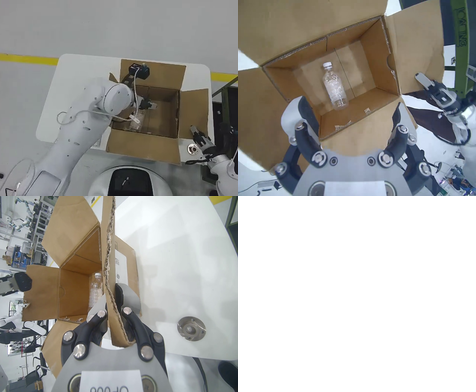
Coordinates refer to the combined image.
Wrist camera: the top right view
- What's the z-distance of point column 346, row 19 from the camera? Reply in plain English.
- Estimated at 17.0 cm.
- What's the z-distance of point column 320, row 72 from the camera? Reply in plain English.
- Estimated at 34.5 cm.
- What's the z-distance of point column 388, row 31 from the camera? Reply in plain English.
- Estimated at 21.7 cm.
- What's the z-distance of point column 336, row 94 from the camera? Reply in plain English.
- Estimated at 33.4 cm.
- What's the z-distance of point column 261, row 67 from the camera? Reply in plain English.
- Estimated at 16.4 cm.
